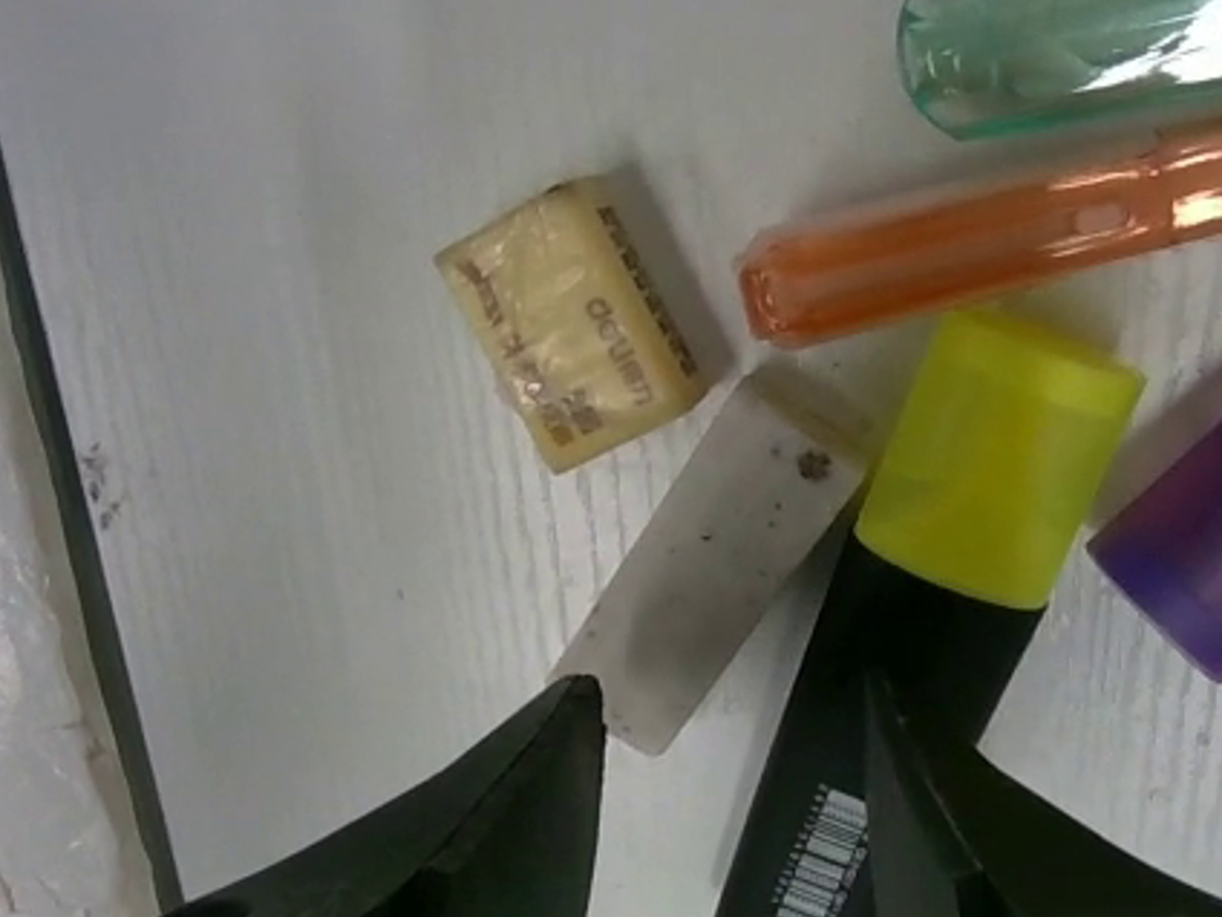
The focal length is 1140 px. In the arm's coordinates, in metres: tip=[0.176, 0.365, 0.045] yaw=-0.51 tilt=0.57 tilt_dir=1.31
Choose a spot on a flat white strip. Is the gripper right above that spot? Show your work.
Flat white strip: at (701, 557)
Going straight down, the gripper lands at: (745, 666)
Gap right in the picture ≈ -0.006 m
Gap up in the picture ≈ 0.016 m
Picture right, in the arm's axes = (cos(yaw), sin(yaw)) = (cos(-0.51), sin(-0.51)) = (0.873, -0.488)
Picture up, in the arm's axes = (-sin(yaw), cos(yaw)) = (0.488, 0.873)
Move = gap right × picture right + gap up × picture up = -0.006 × (0.873, -0.488) + 0.016 × (0.488, 0.873) = (0.003, 0.017) m
New position = tip + move = (0.176, 0.365) + (0.003, 0.017) = (0.179, 0.382) m
Distance to move = √(0.003² + 0.017²) = 0.017 m
Lined up (within 0.02 m)? 0.017 < 0.02, so yes
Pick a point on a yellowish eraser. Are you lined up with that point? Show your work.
Yellowish eraser: at (572, 324)
Going straight down, the gripper lands at: (745, 666)
Gap right in the picture ≈ -0.021 m
Gap up in the picture ≈ 0.048 m
Picture right, in the arm's axes = (cos(yaw), sin(yaw)) = (cos(-0.51), sin(-0.51)) = (0.873, -0.488)
Picture up, in the arm's axes = (-sin(yaw), cos(yaw)) = (0.488, 0.873)
Move = gap right × picture right + gap up × picture up = -0.021 × (0.873, -0.488) + 0.048 × (0.488, 0.873) = (0.005, 0.052) m
New position = tip + move = (0.176, 0.365) + (0.005, 0.052) = (0.181, 0.417) m
Distance to move = √(0.005² + 0.052²) = 0.052 m
Lined up (within 0.02 m)? 0.052 ≥ 0.02, so no
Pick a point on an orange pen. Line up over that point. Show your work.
Orange pen: at (1128, 197)
Going straight down, the gripper lands at: (745, 666)
Gap right in the picture ≈ 0.044 m
Gap up in the picture ≈ 0.062 m
Picture right, in the arm's axes = (cos(yaw), sin(yaw)) = (cos(-0.51), sin(-0.51)) = (0.873, -0.488)
Picture up, in the arm's axes = (-sin(yaw), cos(yaw)) = (0.488, 0.873)
Move = gap right × picture right + gap up × picture up = 0.044 × (0.873, -0.488) + 0.062 × (0.488, 0.873) = (0.069, 0.033) m
New position = tip + move = (0.176, 0.365) + (0.069, 0.033) = (0.245, 0.398) m
Distance to move = √(0.069² + 0.033²) = 0.076 m
Lined up before moving (within 0.02 m)? 0.076 ≥ 0.02, so no
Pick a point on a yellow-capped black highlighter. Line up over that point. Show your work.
Yellow-capped black highlighter: at (992, 462)
Going straight down, the gripper lands at: (745, 666)
Gap right in the picture ≈ 0.032 m
Gap up in the picture ≈ 0.031 m
Picture right, in the arm's axes = (cos(yaw), sin(yaw)) = (cos(-0.51), sin(-0.51)) = (0.873, -0.488)
Picture up, in the arm's axes = (-sin(yaw), cos(yaw)) = (0.488, 0.873)
Move = gap right × picture right + gap up × picture up = 0.032 × (0.873, -0.488) + 0.031 × (0.488, 0.873) = (0.043, 0.011) m
New position = tip + move = (0.176, 0.365) + (0.043, 0.011) = (0.219, 0.376) m
Distance to move = √(0.043² + 0.011²) = 0.044 m
Lined up before moving (within 0.02 m)? 0.044 ≥ 0.02, so no
